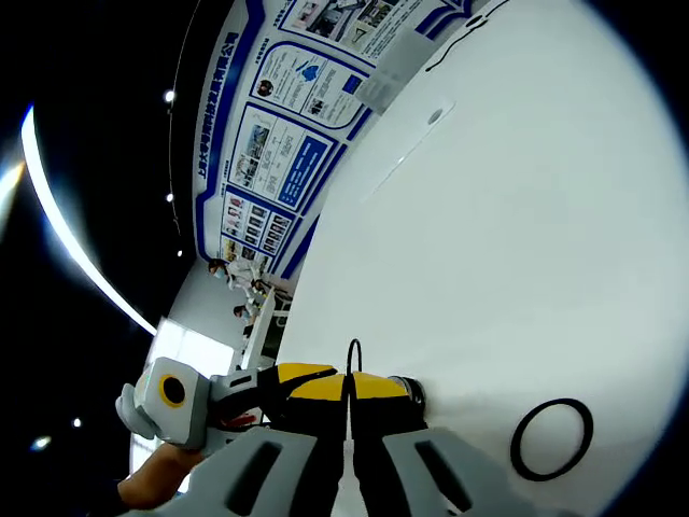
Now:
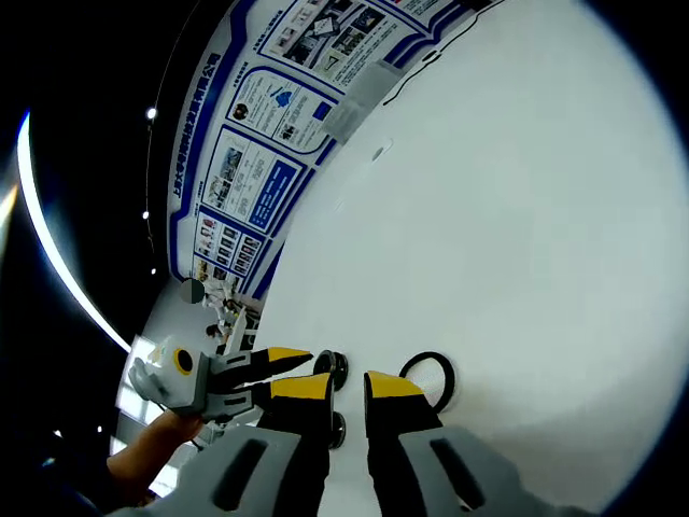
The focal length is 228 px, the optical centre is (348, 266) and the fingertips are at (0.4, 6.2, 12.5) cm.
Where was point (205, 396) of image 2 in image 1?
[204, 430]
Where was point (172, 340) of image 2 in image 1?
[159, 366]
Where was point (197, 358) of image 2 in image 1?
[193, 383]
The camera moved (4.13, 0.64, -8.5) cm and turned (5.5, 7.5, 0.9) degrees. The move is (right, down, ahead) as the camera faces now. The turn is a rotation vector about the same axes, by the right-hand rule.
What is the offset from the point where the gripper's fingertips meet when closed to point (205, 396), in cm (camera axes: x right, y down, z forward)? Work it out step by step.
Same point in image 1: (204, 430)
Lens distortion: too large to triangulate
Estimated depth ≈ 18.0 cm
Right of the camera ≈ -15.5 cm
Down from the camera ≈ 14.0 cm
Offset = (right, down, depth) - fingertips = (-15.5, 14.0, 18.0) - (0.4, 6.2, 12.5) = (-15.9, 7.8, 5.5) cm
Between the fingers? no
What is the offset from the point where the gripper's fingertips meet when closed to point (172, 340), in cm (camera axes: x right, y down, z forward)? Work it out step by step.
Same point in image 1: (159, 366)
Lens distortion: too large to triangulate
Estimated depth ≈ 18.2 cm
Right of the camera ≈ -19.0 cm
Down from the camera ≈ 8.0 cm
Offset = (right, down, depth) - fingertips = (-19.0, 8.0, 18.2) - (0.4, 6.2, 12.5) = (-19.4, 1.8, 5.7) cm
Between the fingers? no
